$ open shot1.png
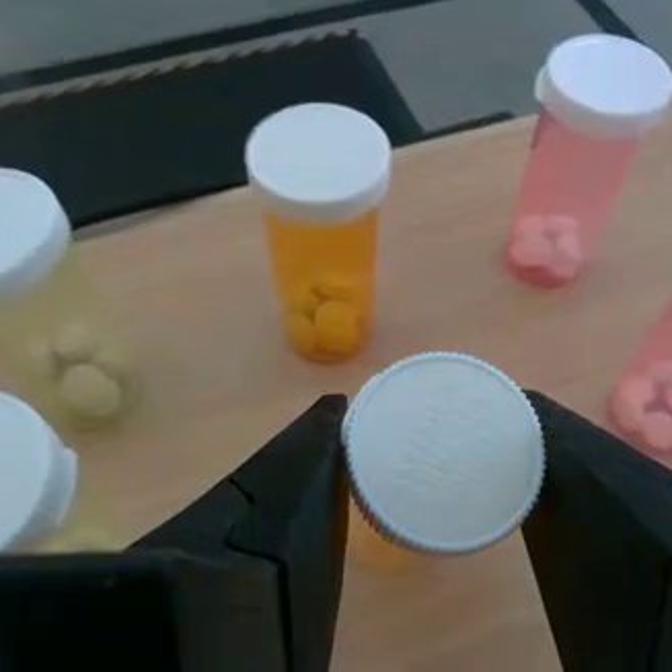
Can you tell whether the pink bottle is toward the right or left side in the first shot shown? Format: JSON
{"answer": "right"}

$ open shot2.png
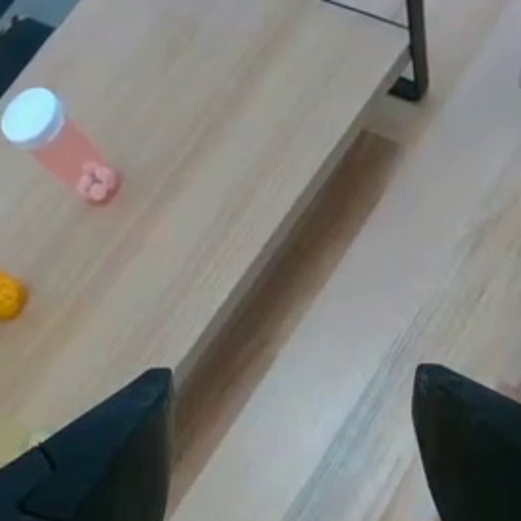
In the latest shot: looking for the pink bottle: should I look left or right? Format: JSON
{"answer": "left"}

